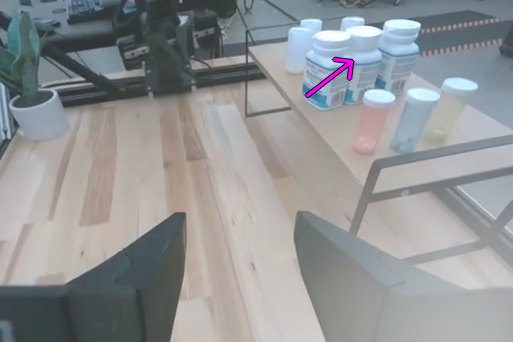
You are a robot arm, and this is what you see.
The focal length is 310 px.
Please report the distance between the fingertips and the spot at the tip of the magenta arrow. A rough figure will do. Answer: Approx. 34 centimeters.
